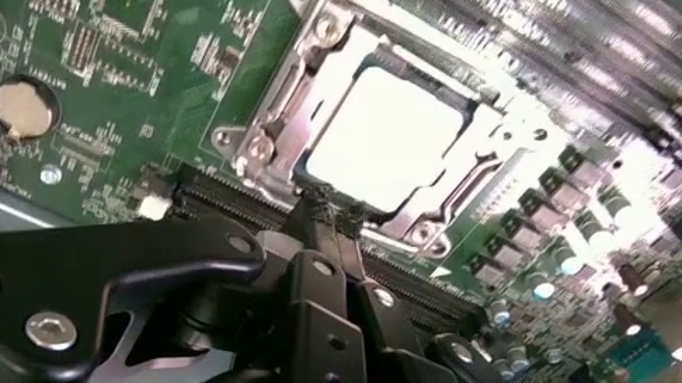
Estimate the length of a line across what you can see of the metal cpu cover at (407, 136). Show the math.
Actual size ≈ 8.3 cm
Edges: (277, 71), (489, 177)
Size in pixels = √((489 − 277)² + (177 − 71)²) = 237 px
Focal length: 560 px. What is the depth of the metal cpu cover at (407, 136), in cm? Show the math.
Depth = focal length × actual size ÷ size in pixels = 560 × 8.3 ÷ 237 = 19.6 cm
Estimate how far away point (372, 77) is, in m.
0.17
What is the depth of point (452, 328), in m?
0.24
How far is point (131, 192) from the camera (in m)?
0.21
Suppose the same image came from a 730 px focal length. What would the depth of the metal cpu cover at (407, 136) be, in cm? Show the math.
Depth = focal length × actual size ÷ size in pixels = 730 × 8.3 ÷ 237 = 25.6 cm
